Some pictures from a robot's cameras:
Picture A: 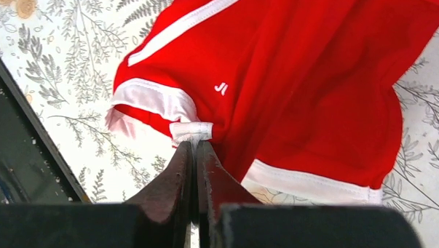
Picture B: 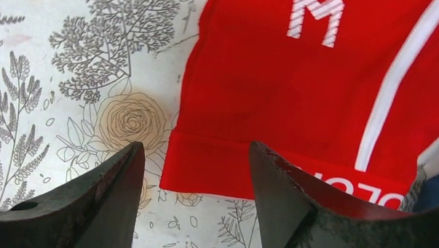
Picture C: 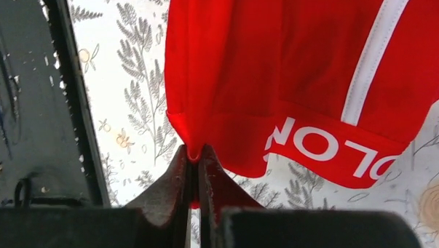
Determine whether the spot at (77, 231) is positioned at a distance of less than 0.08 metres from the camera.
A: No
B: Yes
B
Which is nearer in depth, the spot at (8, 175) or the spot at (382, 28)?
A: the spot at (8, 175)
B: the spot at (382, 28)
B
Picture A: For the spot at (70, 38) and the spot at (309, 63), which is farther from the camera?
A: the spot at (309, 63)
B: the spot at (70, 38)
B
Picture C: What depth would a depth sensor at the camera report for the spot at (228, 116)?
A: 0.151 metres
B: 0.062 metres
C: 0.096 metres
A
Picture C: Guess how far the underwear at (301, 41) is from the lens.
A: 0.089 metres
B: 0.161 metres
B
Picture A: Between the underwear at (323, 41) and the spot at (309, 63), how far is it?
0.016 metres.
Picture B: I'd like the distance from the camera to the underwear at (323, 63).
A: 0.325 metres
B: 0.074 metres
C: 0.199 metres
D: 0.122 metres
C
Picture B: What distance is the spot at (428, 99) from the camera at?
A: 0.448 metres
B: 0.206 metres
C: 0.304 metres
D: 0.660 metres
B
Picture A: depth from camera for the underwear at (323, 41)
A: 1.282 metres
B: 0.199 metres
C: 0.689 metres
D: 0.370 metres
B
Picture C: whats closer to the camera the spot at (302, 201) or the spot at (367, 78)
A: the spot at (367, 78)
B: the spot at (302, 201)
A
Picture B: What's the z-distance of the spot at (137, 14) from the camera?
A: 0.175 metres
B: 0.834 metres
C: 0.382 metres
A
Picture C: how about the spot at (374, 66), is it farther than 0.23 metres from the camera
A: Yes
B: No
B
